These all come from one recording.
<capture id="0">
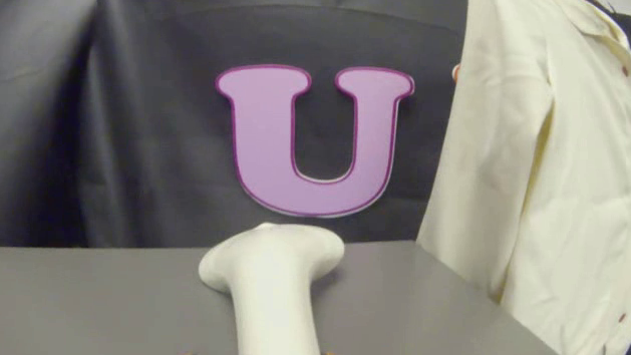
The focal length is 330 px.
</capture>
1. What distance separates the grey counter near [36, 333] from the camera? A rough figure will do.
Approximately 12 centimeters.
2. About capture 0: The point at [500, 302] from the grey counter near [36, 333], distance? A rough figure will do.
Approximately 33 centimeters.
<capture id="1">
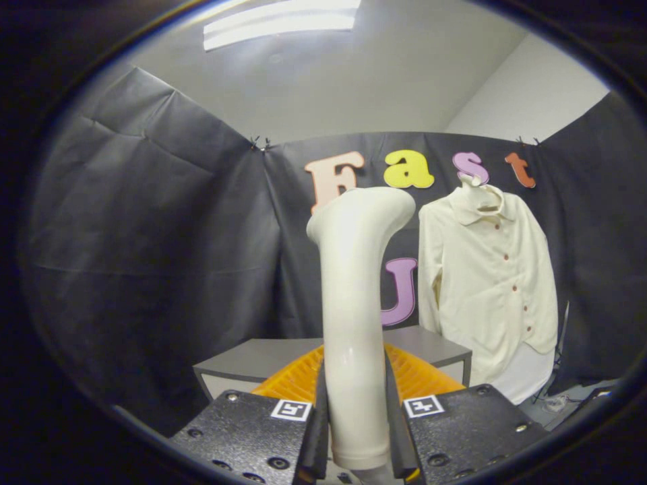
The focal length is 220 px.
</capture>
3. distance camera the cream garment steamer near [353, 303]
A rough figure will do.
Approximately 12 centimeters.
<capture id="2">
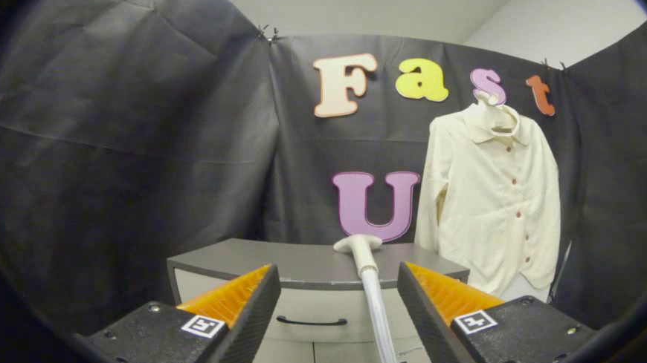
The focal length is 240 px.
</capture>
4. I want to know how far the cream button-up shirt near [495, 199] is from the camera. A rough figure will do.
Approximately 48 centimeters.
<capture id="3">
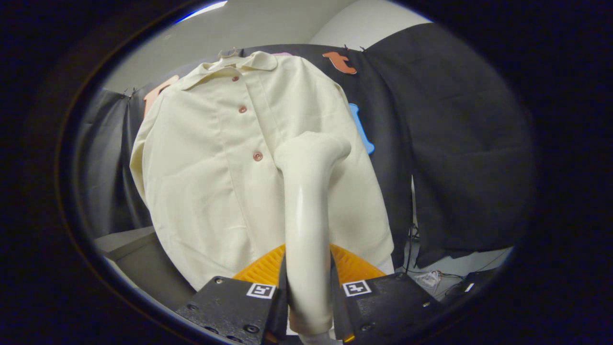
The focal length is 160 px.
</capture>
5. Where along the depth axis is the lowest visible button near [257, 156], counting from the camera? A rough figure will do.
Approximately 23 centimeters.
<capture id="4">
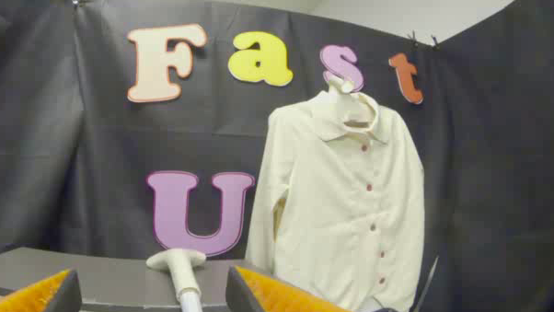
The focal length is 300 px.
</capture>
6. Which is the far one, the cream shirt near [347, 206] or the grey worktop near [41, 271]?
The cream shirt.
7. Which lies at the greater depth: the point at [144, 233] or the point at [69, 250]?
The point at [144, 233].
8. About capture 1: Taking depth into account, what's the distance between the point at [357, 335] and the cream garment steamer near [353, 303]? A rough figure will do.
Approximately 2 centimeters.
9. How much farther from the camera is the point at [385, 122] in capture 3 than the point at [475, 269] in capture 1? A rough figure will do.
24 centimeters.
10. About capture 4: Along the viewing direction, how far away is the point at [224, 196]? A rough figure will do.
Approximately 89 centimeters.
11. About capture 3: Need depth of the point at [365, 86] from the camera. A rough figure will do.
Approximately 72 centimeters.
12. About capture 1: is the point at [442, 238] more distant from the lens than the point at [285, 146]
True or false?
False.
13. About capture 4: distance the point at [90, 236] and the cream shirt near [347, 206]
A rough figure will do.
Approximately 67 centimeters.
